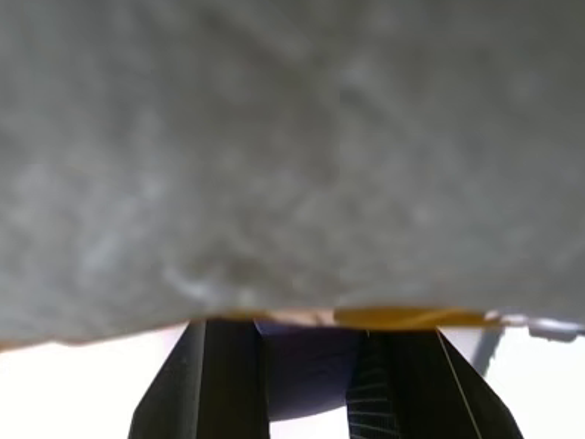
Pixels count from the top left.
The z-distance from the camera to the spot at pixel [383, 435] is 69 mm.
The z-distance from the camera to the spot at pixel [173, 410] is 64 mm.
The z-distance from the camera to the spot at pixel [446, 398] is 67 mm.
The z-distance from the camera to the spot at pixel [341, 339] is 78 mm.
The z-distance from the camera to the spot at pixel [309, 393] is 81 mm.
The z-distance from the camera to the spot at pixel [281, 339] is 76 mm.
